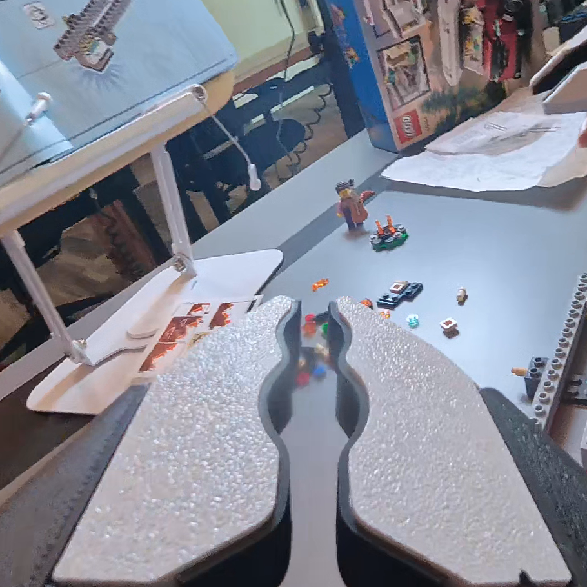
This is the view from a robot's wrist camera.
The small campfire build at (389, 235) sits 44 cm from the camera.
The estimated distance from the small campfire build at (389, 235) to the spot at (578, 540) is 39 cm.
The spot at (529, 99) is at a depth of 59 cm.
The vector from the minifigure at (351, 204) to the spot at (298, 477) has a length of 29 cm.
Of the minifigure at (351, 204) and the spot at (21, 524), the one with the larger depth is the minifigure at (351, 204).
